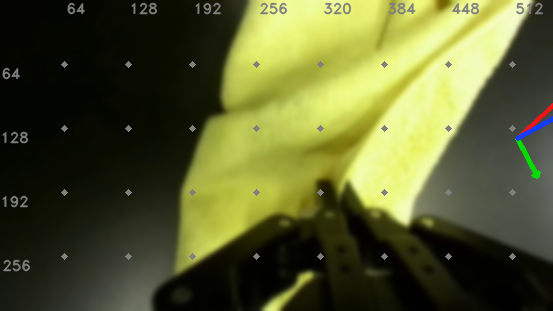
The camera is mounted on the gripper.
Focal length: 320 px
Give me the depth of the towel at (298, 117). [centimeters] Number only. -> 16.1
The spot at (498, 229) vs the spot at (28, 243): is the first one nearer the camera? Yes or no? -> no
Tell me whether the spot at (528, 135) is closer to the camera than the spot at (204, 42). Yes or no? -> no
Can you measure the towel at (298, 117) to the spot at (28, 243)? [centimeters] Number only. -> 18.1
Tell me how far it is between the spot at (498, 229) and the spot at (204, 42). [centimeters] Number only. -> 23.8
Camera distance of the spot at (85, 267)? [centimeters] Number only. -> 19.9
